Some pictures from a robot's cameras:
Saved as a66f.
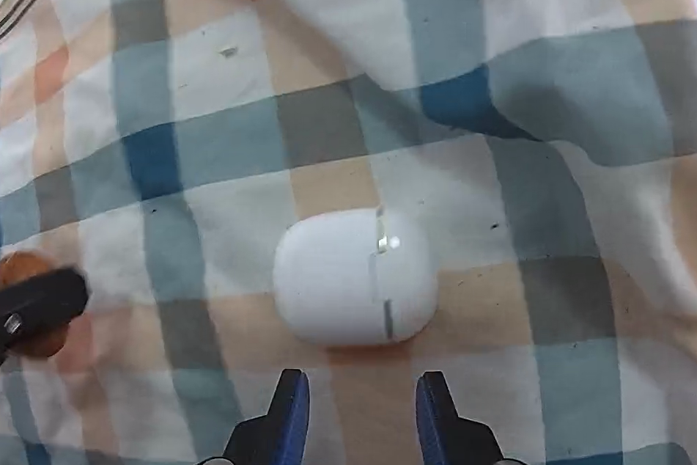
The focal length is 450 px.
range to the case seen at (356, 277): 0.126 meters
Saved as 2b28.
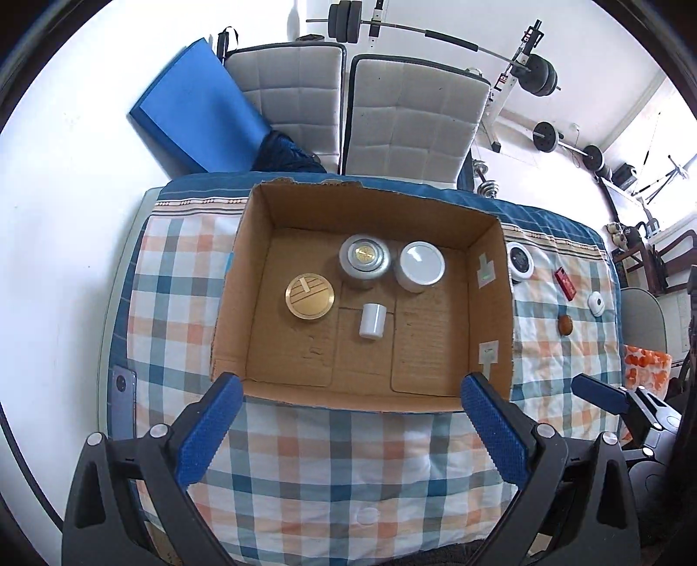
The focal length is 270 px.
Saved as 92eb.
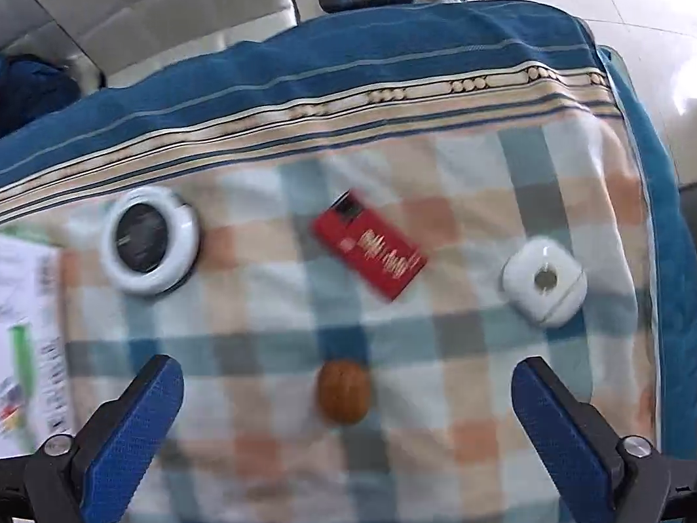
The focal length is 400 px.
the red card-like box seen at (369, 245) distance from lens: 0.239 meters
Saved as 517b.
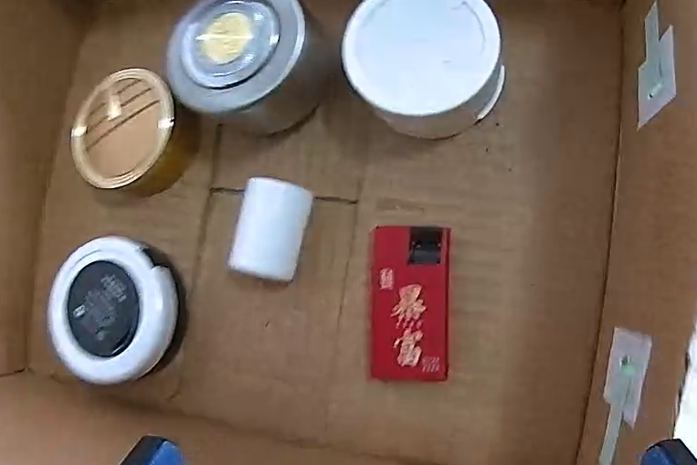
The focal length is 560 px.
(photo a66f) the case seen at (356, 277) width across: 0.049 meters
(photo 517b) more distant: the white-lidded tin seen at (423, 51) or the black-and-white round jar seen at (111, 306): the black-and-white round jar
